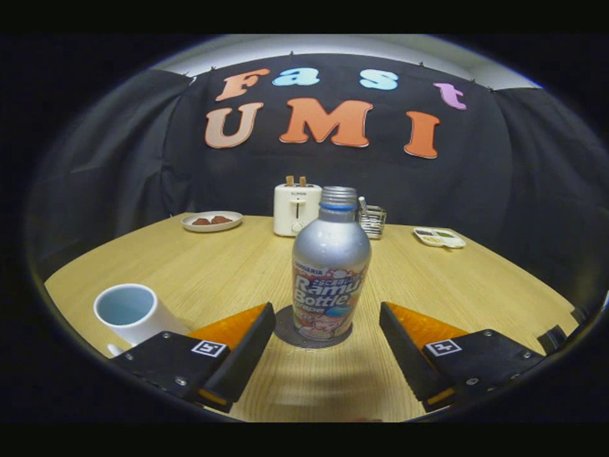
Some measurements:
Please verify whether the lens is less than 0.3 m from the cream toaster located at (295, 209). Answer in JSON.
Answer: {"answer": false}
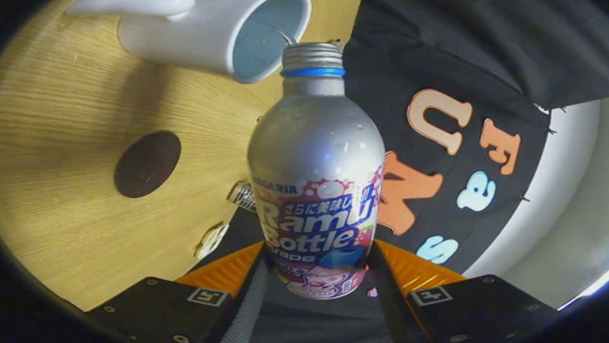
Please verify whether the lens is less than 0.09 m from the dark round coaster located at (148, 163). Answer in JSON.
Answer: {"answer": false}
